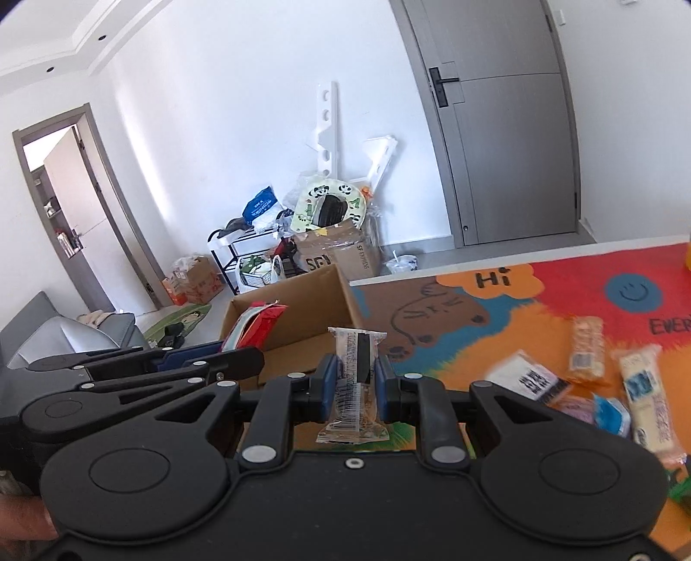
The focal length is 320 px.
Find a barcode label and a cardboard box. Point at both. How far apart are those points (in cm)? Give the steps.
Barcode label: pixel (581, 361), depth ~ 25.3 cm
Cardboard box: pixel (341, 244), depth ~ 173.9 cm
Difference in the image plane ~ 41.3 cm
Depth difference = 173.9 - 25.3 = 148.6 cm
Total distance = sqrt(difference in the image plane**2 + depth difference**2) = sqrt(41.3**2 + 148.6**2) = 154.2 cm
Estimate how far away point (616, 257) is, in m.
0.38
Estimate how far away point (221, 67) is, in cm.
156.5
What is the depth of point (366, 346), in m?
0.14
